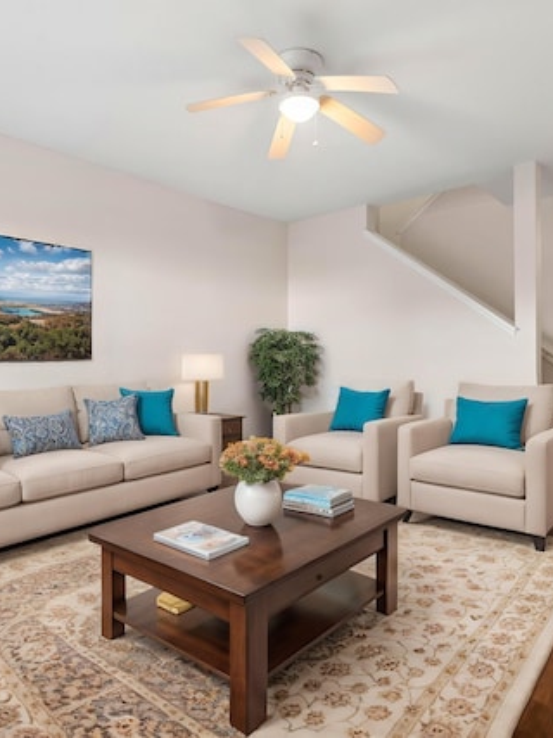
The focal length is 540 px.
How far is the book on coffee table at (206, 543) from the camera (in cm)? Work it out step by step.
Edges: (153, 534), (249, 542)
True size: about 36.0 cm
Size in the image = sqrt((249 - 153)^2 + (542 - 534)^2) = 96 px
Distance = focal length * true size / size in the image = 540 * 36.0 / 96 = 202.5 cm
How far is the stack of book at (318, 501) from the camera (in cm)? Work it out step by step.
Edges: (282, 496), (354, 505)
True size: about 32.2 cm
Size in the image = sqrt((354 - 282)^2 + (505 - 496)^2) = 73 px
Distance = focal length * true size / size in the image = 540 * 32.2 / 73 = 238.2 cm
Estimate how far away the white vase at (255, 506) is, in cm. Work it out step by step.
Edges: (234, 503), (282, 503)
True size: about 19.8 cm
Size in the image = 282 - 234 = 48 px
Distance = focal length * true size / size in the image = 540 * 19.8 / 48 = 222.8 cm
